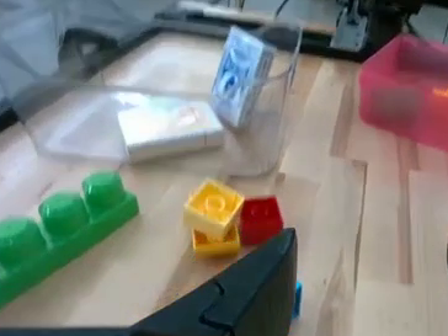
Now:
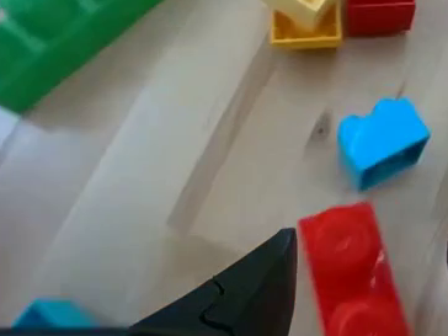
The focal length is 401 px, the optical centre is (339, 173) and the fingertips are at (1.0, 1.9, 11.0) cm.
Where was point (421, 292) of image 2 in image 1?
out of view
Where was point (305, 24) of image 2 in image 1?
[217, 235]
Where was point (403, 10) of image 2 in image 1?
[276, 225]
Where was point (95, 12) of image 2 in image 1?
[55, 247]
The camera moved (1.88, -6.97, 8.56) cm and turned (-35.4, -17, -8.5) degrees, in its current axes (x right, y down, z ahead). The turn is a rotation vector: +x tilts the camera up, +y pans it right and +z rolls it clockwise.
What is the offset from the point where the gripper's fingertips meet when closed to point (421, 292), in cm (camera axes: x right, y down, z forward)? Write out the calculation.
Same point in image 1: out of view, so can't triangulate
Depth by eye: about 16.4 cm
Right of the camera = (x - centre x) * depth / focal length = (421 - 339) * 16.4 / 401 = 3.4 cm
Down from the camera = (y - centre y) * depth / focal length = (292 - 173) * 16.4 / 401 = 4.9 cm
From the fingertips = (right, down, depth) - fingertips = (3.4, 4.9, 16.4) - (1.0, 1.9, 11.0) = (2.4, 3.0, 5.4) cm
Between the fingers? no
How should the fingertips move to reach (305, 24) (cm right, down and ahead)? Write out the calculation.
Same point in image 1: (217, 235)
Lens distortion: small
Without the rotation = (217, 235) rotated by (35.4, 17, 8.5) degrees = (348, -37)
Shift in y = -37 - 24 = -61 px
Pixels from centre = -37 - 173 = -210 px
Depth = (focal length * move down - pixels from centre * move ahead) / shift = (401 * (-6.97) - (-210) * 8.56) / (-61) = (-2794.97 - (-1797.6)) / (-61) = -997.37 / (-61) = 16.4 cm
Right of the camera = (x - centre x) * depth / focal length = (305 - 339) * 16.4 / 401 = -1.4 cm
Down from the camera = (y - centre y) * depth / focal length = (24 - 173) * 16.4 / 401 = -6.1 cm
From the fingertips = (right, down, depth) - fingertips = (-1.4, -6.1, 16.4) - (1.0, 1.9, 11.0) = (-2.4, -8.0, 5.4) cm
Between the fingers? no
